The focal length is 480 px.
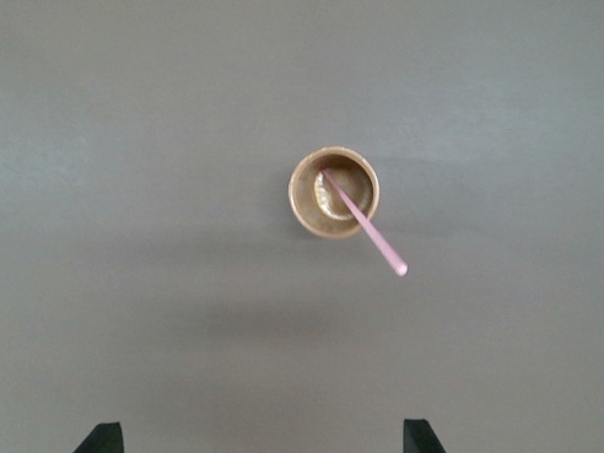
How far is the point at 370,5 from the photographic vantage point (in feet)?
1.749

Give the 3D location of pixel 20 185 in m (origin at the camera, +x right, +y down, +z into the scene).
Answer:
(-0.369, -0.053, 0.617)

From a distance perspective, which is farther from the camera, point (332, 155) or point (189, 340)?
point (189, 340)

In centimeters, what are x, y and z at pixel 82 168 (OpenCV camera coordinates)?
(-27.8, -7.3, 60.1)

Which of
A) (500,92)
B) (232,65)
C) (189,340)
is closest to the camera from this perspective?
(500,92)

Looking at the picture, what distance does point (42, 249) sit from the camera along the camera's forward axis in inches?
24.43

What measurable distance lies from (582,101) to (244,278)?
421mm

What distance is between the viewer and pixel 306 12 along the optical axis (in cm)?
54.4

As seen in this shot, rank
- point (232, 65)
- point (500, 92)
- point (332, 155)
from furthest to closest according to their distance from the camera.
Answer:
1. point (232, 65)
2. point (500, 92)
3. point (332, 155)

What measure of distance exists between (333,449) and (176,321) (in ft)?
0.849

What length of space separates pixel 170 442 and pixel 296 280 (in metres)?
0.287

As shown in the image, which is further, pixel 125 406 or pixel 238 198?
pixel 125 406

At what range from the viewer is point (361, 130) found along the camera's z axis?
0.546 meters

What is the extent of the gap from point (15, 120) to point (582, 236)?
0.696 meters

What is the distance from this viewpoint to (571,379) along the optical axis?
1.754ft

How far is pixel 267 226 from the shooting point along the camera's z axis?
1.877 ft

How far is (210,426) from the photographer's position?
1.993ft

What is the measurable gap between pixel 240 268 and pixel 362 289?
0.496ft

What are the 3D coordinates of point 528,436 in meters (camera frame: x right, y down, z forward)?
(0.268, 0.249, 0.547)

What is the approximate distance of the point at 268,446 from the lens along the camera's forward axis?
0.598 meters

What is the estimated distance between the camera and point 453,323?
1.802 ft

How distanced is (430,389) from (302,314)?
178 mm

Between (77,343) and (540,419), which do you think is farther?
(77,343)
